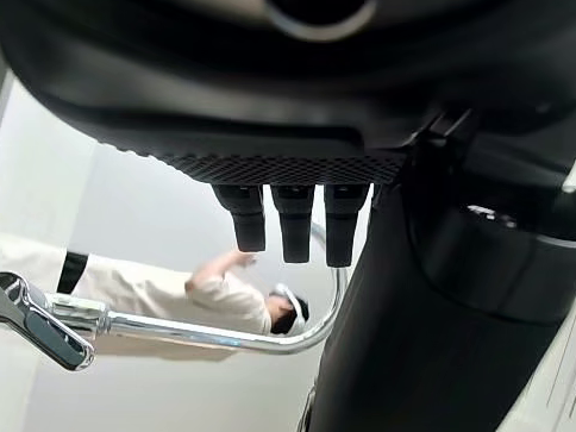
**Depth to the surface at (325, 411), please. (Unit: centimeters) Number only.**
8.1

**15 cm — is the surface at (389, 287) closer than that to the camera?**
yes

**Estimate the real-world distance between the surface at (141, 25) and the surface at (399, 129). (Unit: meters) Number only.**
0.041

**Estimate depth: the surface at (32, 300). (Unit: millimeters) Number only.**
299

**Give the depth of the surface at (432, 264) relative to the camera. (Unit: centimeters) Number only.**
6.3

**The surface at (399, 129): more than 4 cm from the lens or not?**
yes

